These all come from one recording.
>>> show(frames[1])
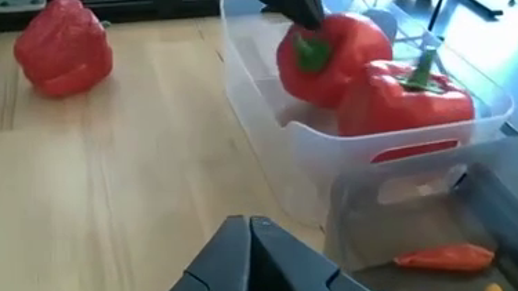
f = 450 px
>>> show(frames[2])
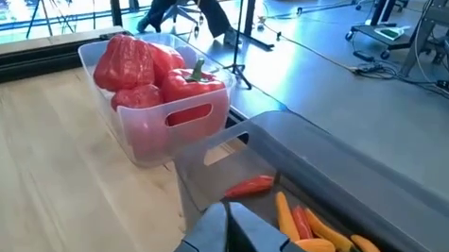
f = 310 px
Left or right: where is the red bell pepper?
Left.
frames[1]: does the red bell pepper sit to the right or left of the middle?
Left.
